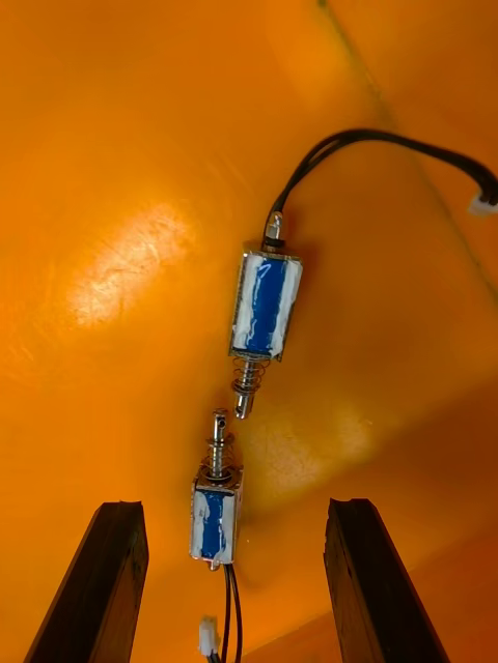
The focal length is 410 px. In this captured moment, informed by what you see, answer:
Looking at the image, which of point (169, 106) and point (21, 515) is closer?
point (169, 106)

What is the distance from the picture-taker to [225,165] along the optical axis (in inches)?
4.47

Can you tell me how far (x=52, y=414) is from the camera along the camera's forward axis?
0.448 feet

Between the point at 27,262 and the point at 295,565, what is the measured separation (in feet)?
0.467

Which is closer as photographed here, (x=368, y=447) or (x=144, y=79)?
(x=144, y=79)

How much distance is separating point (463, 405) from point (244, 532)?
0.293 feet

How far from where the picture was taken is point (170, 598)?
159mm

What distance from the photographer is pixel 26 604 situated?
0.527 feet

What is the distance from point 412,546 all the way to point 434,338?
81mm

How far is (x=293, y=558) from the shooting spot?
0.152 meters

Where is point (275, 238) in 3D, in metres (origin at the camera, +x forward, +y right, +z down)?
(0.106, 0.009, -0.022)

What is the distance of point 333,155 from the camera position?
11.3 cm

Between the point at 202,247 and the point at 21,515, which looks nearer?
the point at 202,247

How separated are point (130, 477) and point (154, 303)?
0.064m

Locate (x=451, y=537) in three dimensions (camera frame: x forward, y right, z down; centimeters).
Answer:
(14.8, 7.8, 7.9)

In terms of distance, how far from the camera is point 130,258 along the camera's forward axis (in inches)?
4.77

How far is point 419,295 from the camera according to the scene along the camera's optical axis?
4.86 inches

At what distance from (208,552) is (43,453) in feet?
0.217

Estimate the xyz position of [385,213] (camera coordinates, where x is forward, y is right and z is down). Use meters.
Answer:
(0.117, 0.042, -0.031)

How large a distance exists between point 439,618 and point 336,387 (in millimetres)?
88

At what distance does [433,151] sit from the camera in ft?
0.365
